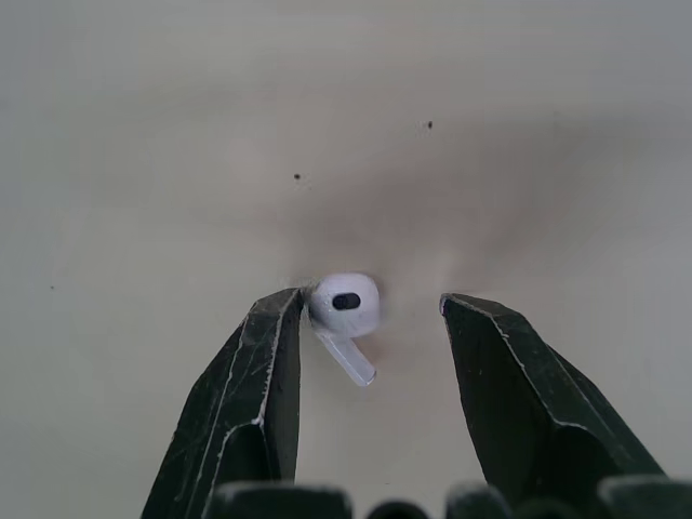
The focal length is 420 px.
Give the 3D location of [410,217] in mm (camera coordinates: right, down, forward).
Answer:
(15, -11, 106)

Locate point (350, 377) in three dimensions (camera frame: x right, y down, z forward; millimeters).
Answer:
(1, 31, 111)

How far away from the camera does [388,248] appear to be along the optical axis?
107mm

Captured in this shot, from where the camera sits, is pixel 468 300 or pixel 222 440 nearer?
pixel 222 440

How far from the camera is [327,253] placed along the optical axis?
0.349 feet

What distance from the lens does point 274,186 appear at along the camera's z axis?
0.336 ft

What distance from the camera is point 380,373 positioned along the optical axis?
0.367 feet

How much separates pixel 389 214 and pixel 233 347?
5.1 centimetres

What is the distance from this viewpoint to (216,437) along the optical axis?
0.060 metres

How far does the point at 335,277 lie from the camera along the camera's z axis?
106 mm

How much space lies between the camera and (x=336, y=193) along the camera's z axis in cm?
10.3

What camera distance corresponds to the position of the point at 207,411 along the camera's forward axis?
0.208ft

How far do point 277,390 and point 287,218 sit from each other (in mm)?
47

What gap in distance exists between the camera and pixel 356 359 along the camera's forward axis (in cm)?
10.9

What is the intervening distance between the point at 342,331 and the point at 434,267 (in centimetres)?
2.9

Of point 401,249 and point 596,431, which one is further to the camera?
point 401,249

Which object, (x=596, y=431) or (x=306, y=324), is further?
(x=306, y=324)

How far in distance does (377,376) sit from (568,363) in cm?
5.3

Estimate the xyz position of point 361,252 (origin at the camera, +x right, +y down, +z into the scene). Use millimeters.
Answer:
(3, -2, 107)

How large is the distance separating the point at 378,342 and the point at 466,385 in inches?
1.10
